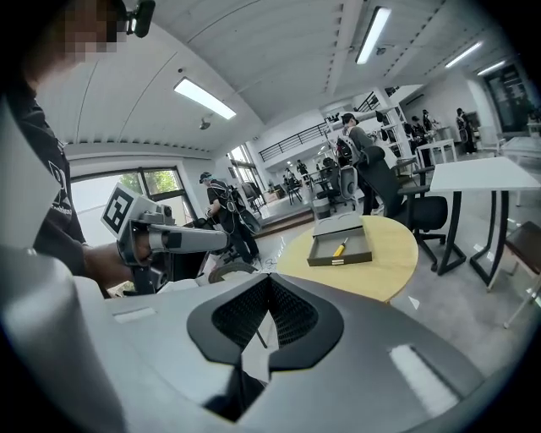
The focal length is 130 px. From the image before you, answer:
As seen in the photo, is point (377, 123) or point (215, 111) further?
point (377, 123)

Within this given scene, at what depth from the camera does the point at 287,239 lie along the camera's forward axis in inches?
99.84

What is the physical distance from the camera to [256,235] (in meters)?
3.364

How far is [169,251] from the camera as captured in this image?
0.134 meters

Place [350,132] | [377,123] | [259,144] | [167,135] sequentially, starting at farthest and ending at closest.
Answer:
[259,144] > [377,123] > [167,135] > [350,132]

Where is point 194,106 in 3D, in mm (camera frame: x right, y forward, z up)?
(-1284, 1571, 1777)

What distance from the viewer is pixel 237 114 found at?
7.638ft

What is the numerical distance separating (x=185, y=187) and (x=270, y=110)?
9.224 feet

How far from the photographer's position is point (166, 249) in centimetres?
13.3

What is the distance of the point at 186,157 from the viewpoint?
2.734 meters

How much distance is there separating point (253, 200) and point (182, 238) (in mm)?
4858

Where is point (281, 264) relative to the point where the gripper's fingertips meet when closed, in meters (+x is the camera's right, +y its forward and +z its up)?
(0.055, 0.470, -0.192)

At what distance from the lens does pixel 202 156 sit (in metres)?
3.223

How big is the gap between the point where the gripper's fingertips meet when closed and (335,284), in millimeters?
359

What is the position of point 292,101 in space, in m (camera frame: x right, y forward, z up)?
(0.496, 2.516, 2.718)

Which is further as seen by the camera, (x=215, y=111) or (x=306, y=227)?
(x=306, y=227)

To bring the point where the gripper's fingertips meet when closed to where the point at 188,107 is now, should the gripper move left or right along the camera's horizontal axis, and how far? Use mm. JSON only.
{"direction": "left", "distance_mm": 1361}

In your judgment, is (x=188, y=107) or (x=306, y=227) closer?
(x=188, y=107)

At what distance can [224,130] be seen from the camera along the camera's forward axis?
2.770m

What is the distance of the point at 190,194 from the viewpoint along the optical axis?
2.752 m

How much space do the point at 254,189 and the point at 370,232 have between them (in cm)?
520.0

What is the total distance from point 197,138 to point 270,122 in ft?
6.311

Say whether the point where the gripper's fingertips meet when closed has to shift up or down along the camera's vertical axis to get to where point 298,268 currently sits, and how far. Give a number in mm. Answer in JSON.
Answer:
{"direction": "down", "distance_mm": 179}

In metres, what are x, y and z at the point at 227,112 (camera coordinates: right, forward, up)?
(-0.721, 1.722, 1.650)

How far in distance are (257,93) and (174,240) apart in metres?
2.925

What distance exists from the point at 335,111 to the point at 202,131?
10278 millimetres

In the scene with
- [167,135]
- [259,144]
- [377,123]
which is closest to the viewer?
[167,135]
